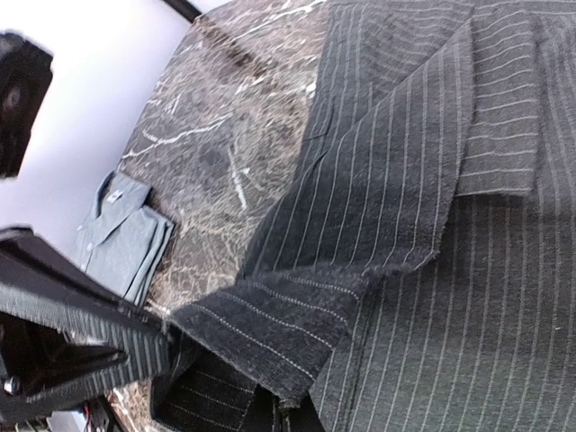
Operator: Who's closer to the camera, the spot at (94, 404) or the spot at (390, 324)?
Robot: The spot at (390, 324).
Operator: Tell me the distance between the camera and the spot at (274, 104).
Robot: 0.315 metres.
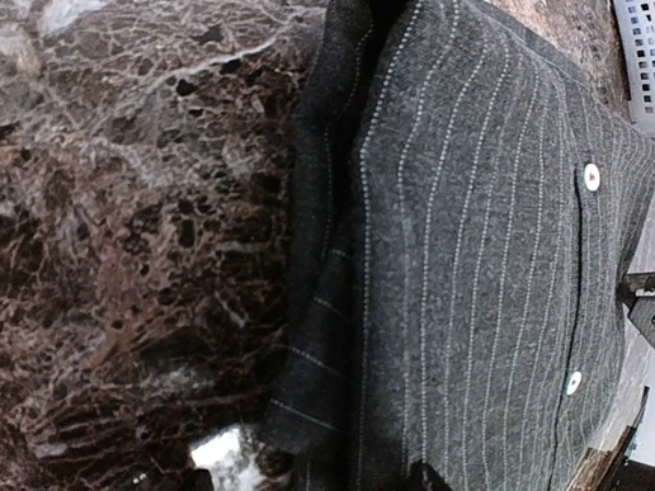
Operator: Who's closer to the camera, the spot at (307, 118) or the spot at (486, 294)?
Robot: The spot at (307, 118).
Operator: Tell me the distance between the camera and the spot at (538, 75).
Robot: 0.111 metres.
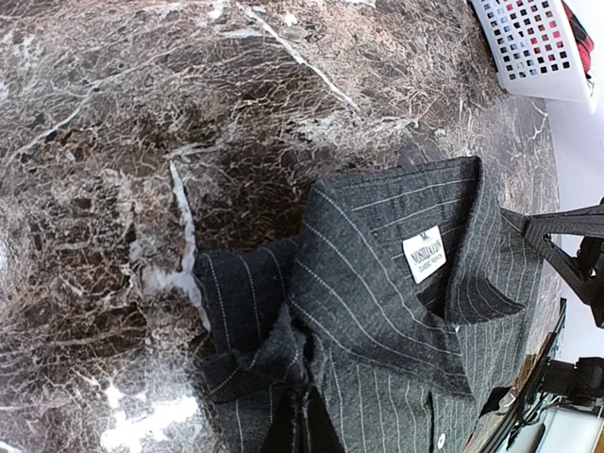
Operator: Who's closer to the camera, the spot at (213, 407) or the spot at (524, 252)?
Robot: The spot at (213, 407).
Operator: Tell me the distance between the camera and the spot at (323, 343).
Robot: 0.115 metres.
